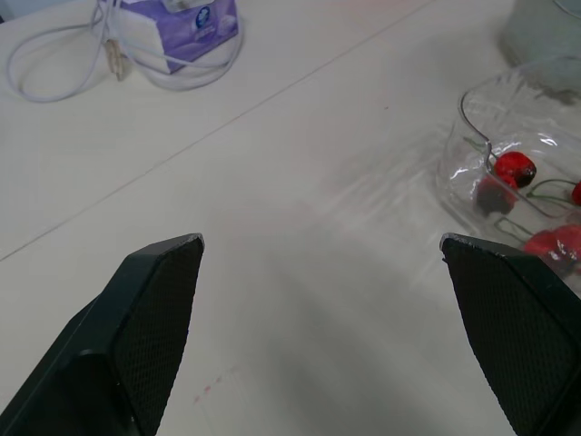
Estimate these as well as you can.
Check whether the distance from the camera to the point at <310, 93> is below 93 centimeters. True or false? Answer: True.
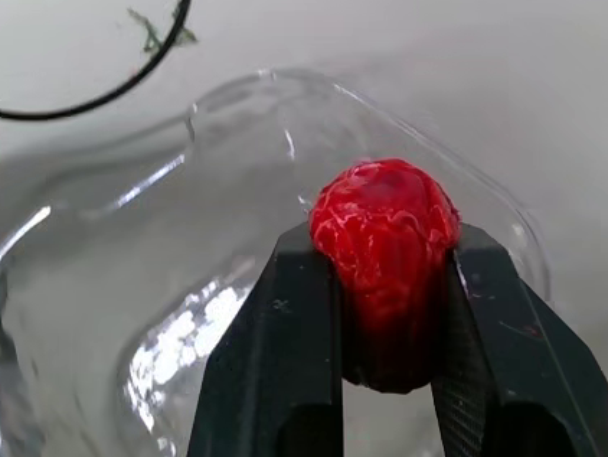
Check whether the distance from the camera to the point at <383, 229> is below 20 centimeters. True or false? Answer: True.
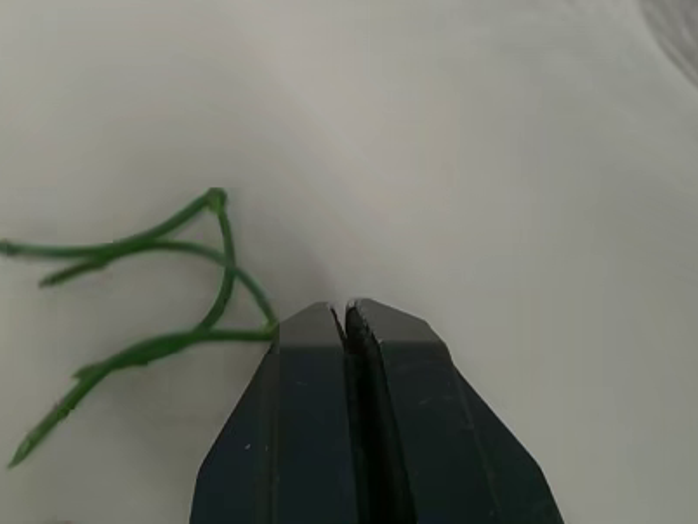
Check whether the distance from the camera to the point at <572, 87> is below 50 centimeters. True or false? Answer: True.
